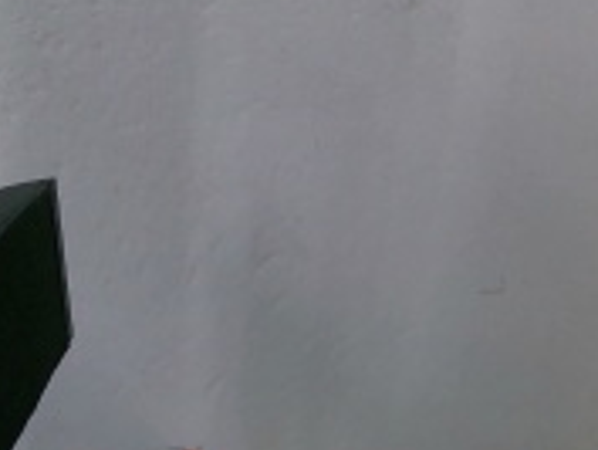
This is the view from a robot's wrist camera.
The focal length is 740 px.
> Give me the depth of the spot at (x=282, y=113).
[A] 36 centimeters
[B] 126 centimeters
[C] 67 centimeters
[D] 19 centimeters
[D]
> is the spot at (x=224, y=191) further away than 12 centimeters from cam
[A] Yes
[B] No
[A]
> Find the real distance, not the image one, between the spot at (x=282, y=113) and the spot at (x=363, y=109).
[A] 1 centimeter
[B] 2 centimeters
[B]
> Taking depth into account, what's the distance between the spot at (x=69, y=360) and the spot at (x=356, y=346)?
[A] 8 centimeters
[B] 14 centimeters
[A]
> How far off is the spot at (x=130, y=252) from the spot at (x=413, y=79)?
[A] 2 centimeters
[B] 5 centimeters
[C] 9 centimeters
[C]
